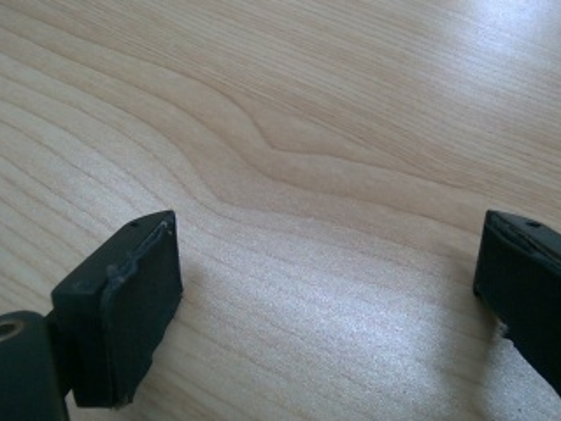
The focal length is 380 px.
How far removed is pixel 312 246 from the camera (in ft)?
0.358

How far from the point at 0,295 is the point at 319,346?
0.087 metres

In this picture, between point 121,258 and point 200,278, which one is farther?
point 200,278

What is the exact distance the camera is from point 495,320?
97 mm

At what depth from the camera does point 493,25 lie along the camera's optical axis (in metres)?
0.152

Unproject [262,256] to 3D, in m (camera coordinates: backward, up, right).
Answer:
(-0.108, -0.013, -0.005)

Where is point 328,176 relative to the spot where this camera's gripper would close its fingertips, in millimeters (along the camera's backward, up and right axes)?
(-8, 17, 2)

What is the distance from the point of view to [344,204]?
4.54 inches

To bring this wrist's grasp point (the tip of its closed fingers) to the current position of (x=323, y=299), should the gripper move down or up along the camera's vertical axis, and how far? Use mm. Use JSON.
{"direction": "down", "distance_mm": 17}

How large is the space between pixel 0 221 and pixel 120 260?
0.074 metres

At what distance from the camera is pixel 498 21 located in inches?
6.03

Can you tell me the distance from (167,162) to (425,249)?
0.084 meters

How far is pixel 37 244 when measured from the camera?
4.43 inches

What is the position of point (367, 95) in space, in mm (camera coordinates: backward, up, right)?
(-136, 41, 31)

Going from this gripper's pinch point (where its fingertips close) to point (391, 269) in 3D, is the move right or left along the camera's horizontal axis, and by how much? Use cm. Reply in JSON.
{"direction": "right", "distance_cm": 1.8}

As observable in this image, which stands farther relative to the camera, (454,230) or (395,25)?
(395,25)

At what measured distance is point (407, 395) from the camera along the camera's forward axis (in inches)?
3.54

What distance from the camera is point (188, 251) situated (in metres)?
0.110

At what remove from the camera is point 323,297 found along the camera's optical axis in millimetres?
102

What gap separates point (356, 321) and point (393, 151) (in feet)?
0.187

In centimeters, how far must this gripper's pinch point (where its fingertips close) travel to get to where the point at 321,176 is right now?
1.9

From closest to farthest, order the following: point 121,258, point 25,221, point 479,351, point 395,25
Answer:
point 121,258 < point 479,351 < point 25,221 < point 395,25

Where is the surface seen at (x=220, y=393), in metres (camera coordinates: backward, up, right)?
(-0.092, -0.044, -0.014)

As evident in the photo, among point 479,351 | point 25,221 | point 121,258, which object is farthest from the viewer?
point 25,221

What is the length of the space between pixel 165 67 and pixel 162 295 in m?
0.099

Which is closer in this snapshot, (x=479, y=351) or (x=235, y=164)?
(x=479, y=351)

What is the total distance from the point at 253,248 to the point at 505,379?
7.2cm
